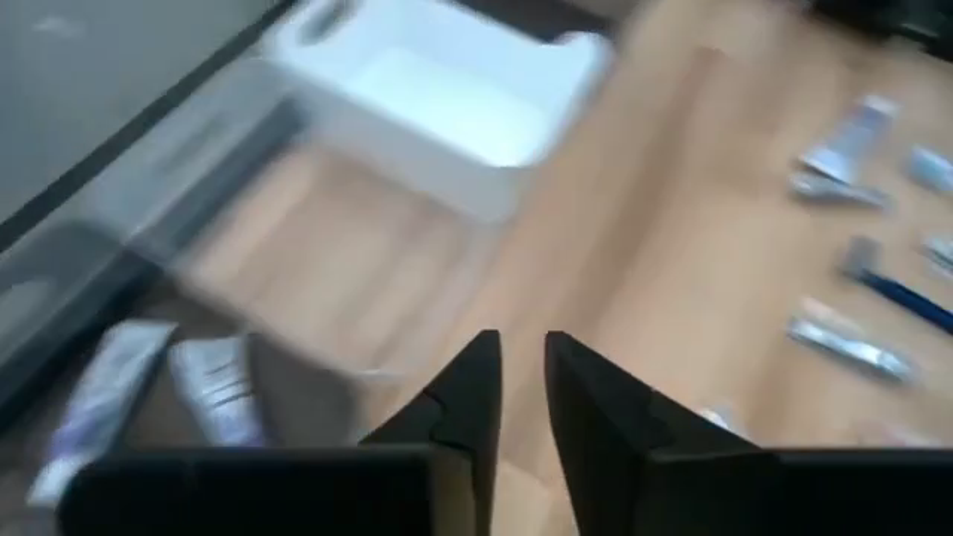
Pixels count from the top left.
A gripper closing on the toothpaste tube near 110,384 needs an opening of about 31mm.
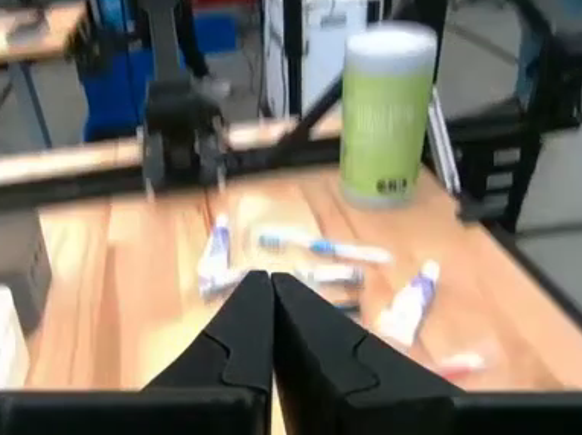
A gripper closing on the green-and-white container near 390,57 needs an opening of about 100mm.
